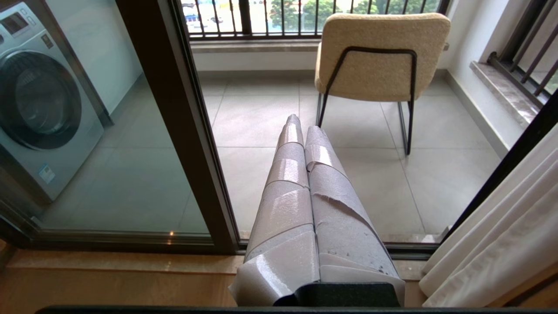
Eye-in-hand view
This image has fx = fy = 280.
**Say which is nearer to the lens: the surface at [277, 41] or the surface at [113, 56].**
surface at [113, 56]

**Tell me the distance between the camera and the surface at [287, 49]. (in meters) No need to be exact. Number only.**
2.2

**For this image, determine the depth of the surface at [116, 35]. (in meters) No need to be exact. Number only.**
0.6

**What depth would a depth sensor at the camera report for the surface at [495, 206], in meters? No need to be exact. Number only.**
0.7

**Work out how far the surface at [457, 73] is from the camera's viewpoint. (in meters) No need to be exact. Number only.**
2.0

**Please report the distance between the lens and the surface at [236, 135]. (in meters) No need to be exact. Number only.**
1.9

**For the log: distance between the surface at [236, 135] and the surface at [287, 49], in meters? No need to be exact. Number only.**
0.9

**Estimate the true distance between the surface at [495, 206] and the surface at [116, 35]. (in meters) No need to be exact. Number only.**
1.0

